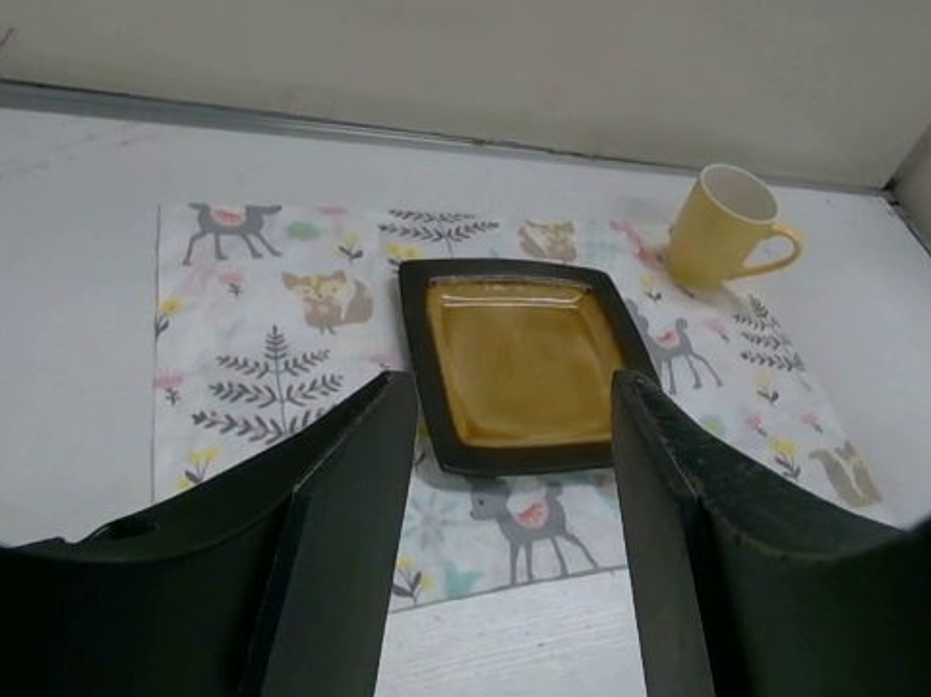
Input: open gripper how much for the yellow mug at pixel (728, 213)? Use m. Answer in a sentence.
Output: Measured across, the yellow mug at pixel (728, 213) comes to 0.100 m.
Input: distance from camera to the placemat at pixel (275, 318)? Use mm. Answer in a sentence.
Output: From the viewpoint of this photo, the placemat at pixel (275, 318) is 554 mm away.
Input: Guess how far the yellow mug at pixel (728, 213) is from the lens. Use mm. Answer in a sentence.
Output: The yellow mug at pixel (728, 213) has a depth from the camera of 668 mm.
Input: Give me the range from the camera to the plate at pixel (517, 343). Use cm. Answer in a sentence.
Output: The depth of the plate at pixel (517, 343) is 60.9 cm.
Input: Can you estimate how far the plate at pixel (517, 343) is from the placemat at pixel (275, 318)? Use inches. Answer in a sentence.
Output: The straight-line distance between the placemat at pixel (275, 318) and the plate at pixel (517, 343) is 7.3 in.
